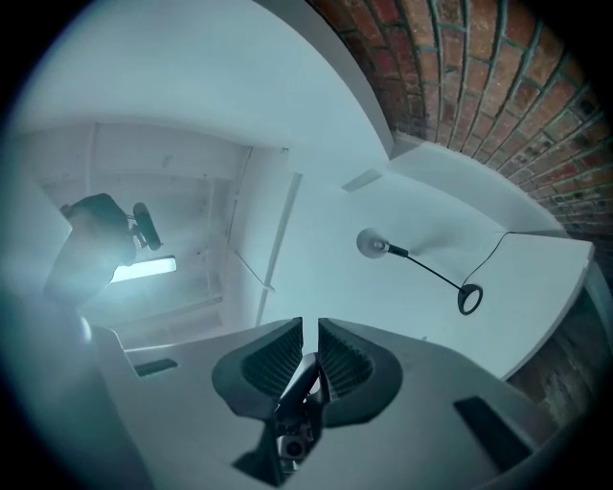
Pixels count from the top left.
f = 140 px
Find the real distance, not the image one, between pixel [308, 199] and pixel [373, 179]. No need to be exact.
0.49 metres
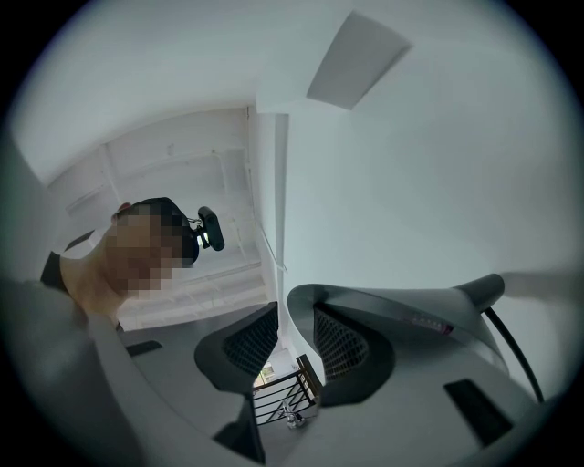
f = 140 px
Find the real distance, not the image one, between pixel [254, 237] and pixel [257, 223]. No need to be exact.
0.56 metres
